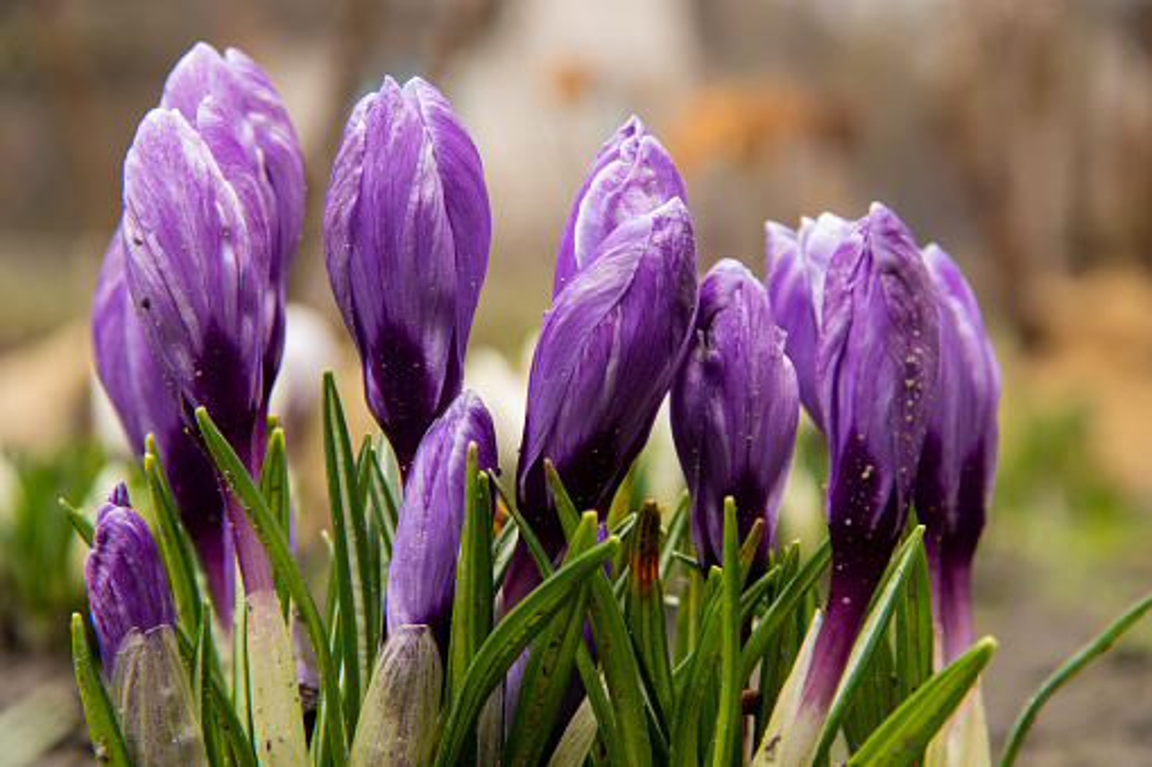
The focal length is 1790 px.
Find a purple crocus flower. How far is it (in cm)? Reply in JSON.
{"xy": [867, 431], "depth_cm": 18.4}
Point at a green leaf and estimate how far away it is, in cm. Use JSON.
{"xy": [347, 548], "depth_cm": 19.8}
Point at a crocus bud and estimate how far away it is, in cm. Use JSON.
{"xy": [958, 453], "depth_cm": 20.3}
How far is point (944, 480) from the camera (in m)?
0.20
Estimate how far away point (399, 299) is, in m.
0.18
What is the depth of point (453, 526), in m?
0.18
